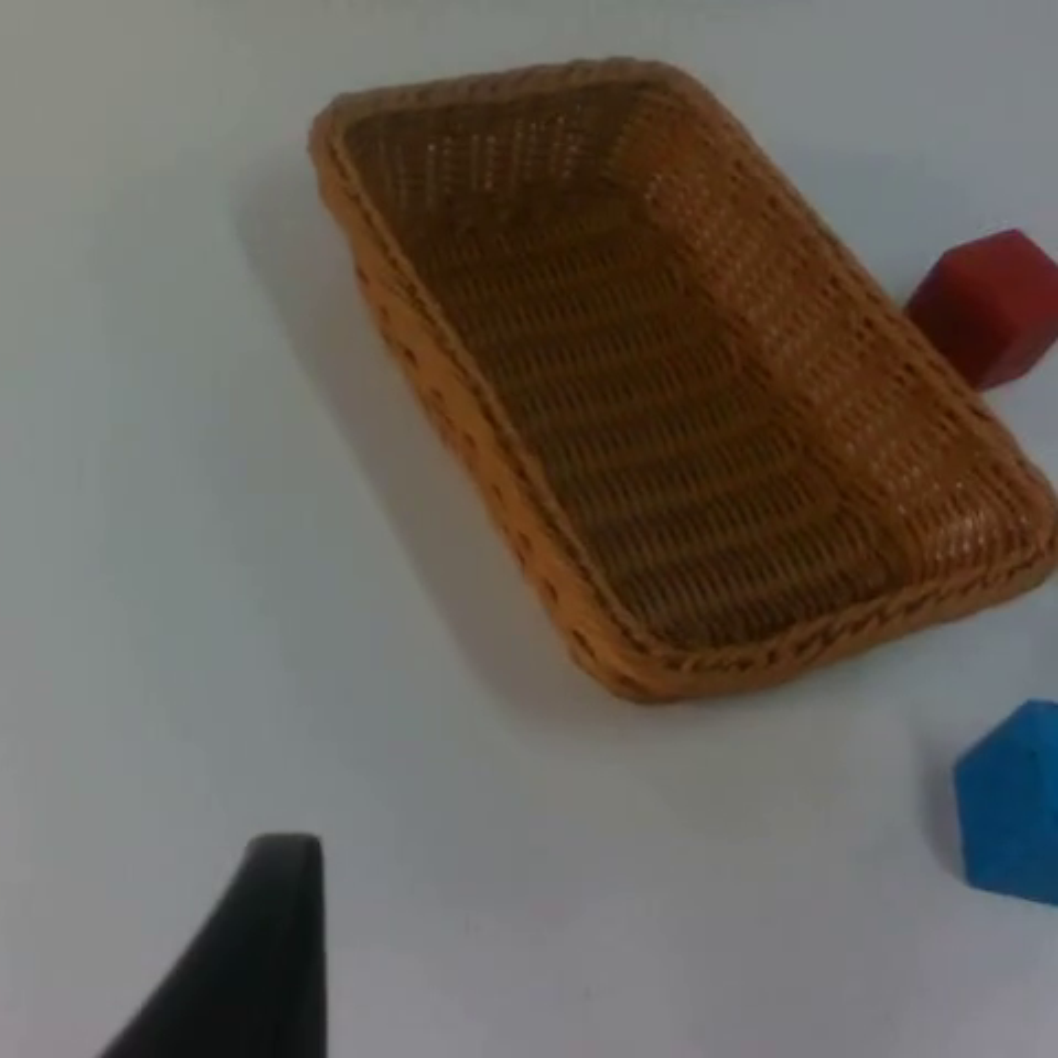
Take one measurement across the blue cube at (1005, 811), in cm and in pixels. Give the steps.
Real span ≈ 5.9 cm
Edges: (1005, 719), (1005, 895)
Apparent span = 895 − 719 = 176 px
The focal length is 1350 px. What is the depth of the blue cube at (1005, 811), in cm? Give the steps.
Distance = focal length × real span ÷ apparent span = 1350 × 5.9 ÷ 176 = 45.3 cm
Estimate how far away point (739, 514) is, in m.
0.531
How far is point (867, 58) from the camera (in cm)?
76.4
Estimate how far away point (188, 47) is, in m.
0.661
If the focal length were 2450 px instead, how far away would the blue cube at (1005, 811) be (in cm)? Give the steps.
Distance = focal length × real span ÷ apparent span = 2450 × 5.9 ÷ 176 = 82.1 cm
